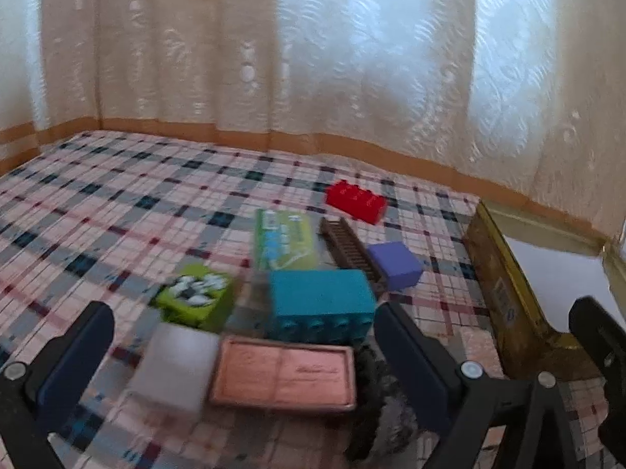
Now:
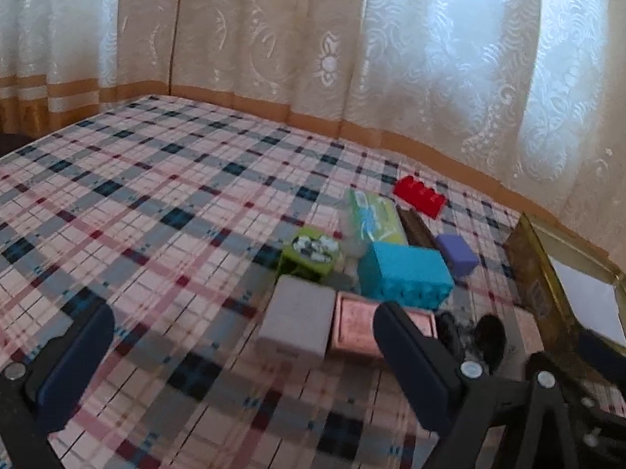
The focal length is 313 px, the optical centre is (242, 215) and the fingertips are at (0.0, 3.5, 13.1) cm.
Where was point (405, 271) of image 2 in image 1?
[309, 303]
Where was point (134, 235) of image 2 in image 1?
[40, 286]
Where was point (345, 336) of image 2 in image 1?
[230, 386]
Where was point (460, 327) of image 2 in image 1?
[381, 365]
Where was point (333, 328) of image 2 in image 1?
[215, 377]
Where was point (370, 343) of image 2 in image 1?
[262, 392]
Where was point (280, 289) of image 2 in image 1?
[156, 339]
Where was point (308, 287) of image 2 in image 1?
[186, 334]
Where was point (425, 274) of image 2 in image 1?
[336, 303]
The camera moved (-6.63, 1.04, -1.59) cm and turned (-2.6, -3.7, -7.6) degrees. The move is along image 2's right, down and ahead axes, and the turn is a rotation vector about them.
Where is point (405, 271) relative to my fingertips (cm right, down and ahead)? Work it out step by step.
Match in image 1: (309, 303)
Lens distortion: too large to triangulate
Estimated depth ≈ 18.6 cm
Right of the camera ≈ 10.9 cm
Down from the camera ≈ 3.7 cm
From the fingertips = (right, down, depth) - fingertips = (10.9, 3.7, 18.6) - (0.0, 3.5, 13.1) = (10.9, 0.2, 5.5) cm
Between the fingers? no
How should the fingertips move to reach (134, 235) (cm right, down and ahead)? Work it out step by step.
Match in image 1: (40, 286)
Lens distortion: too large to triangulate
Estimated depth ≈ 22.8 cm
Right of the camera ≈ -8.3 cm
Down from the camera ≈ 1.6 cm
From the fingertips = (right, down, depth) - fingertips = (-8.3, 1.6, 22.8) - (0.0, 3.5, 13.1) = (-8.3, -1.9, 9.7) cm
Between the fingers? no
